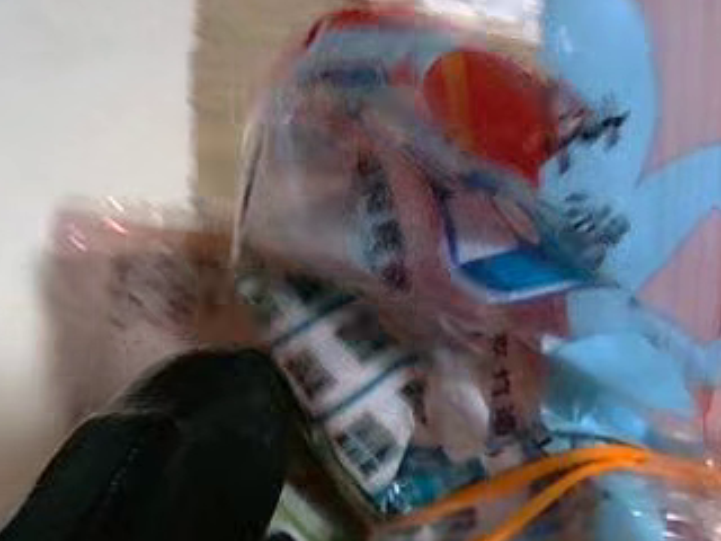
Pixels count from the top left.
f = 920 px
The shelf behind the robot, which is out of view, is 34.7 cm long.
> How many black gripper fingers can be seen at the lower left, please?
Just one.
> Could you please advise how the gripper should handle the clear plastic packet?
Please grip it gently by an edge so that the thin plastic isn't torn or crushed.
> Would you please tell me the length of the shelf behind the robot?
The shelf behind the robot is 34.7 cm long.
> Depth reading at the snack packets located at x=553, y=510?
0.078 meters
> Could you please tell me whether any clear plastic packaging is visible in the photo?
Yes, there is.
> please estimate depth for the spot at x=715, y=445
0.080 meters
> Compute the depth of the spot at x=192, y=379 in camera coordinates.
0.091 meters
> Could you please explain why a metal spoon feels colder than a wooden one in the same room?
Metal conducts heat away from your hand faster than wood does, so it feels colder even at the same temperature.
